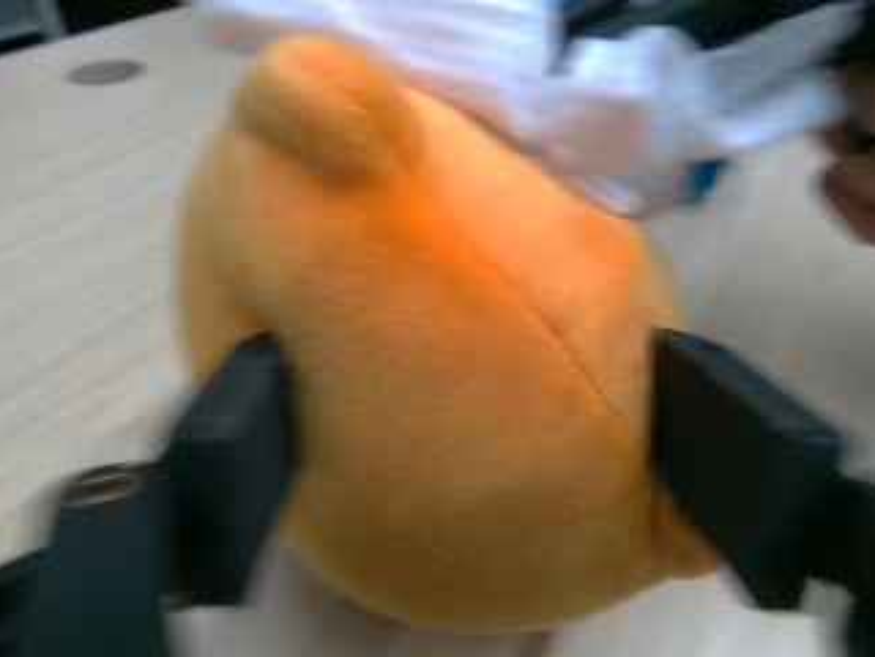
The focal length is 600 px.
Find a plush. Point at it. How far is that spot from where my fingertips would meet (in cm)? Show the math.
Where the fingertips would meet: at (471, 368), depth ≈ 11.4 cm
Plush: at (458, 297), depth ≈ 9.1 cm
Ahead = object depth - fingertip depth = 9.1 - 11.4 = -2.3 cm
Right of the fingertips ≈ -0.4 cm
Down from the fingertips ≈ -1.2 cm
Total distance = √(ahead² + right² + down²) = √((-2.3)² + (-0.4)² + (-1.2)²) = 2.6 cm
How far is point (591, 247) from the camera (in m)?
0.102
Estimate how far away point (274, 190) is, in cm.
8.0
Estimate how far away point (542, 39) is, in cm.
9.8
